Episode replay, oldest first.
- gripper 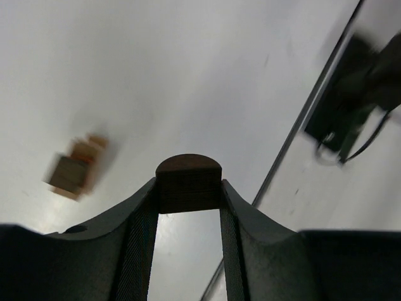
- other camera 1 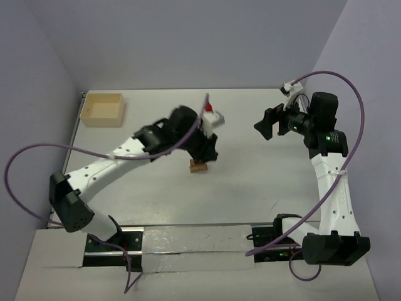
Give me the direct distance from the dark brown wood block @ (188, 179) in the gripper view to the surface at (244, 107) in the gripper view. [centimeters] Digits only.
27.6
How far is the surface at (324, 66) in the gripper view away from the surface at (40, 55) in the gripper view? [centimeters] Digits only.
42.9
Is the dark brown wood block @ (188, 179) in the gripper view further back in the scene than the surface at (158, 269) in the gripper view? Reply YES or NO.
NO
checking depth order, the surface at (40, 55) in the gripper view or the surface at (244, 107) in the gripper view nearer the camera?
surface at (40, 55) in the gripper view
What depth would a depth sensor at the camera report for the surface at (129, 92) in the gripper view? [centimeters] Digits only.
34.2
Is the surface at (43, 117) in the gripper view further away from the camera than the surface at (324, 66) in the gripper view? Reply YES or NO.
NO
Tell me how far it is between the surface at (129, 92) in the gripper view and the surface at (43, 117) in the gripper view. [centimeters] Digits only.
11.4
